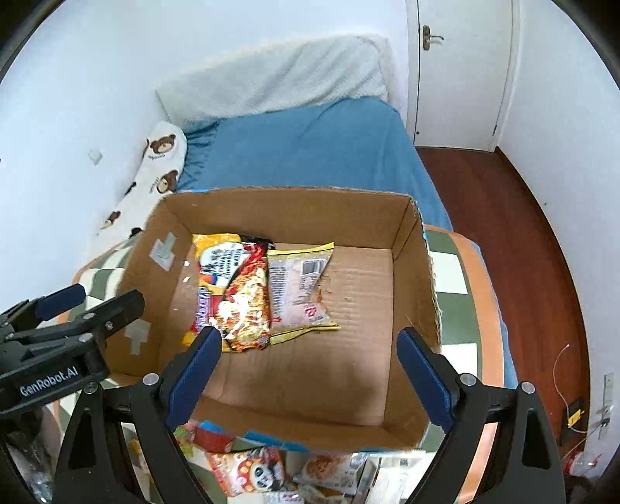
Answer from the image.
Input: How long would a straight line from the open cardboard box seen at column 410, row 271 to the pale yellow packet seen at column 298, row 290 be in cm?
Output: 13.0 centimetres
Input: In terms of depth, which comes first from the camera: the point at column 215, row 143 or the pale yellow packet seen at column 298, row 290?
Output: the pale yellow packet seen at column 298, row 290
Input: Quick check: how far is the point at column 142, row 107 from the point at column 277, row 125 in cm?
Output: 97.5 centimetres
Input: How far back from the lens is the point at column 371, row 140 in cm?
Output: 106.7 centimetres
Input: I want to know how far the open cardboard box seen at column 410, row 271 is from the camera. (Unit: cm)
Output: 25.2 centimetres
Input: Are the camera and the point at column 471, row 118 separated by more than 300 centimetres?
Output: no
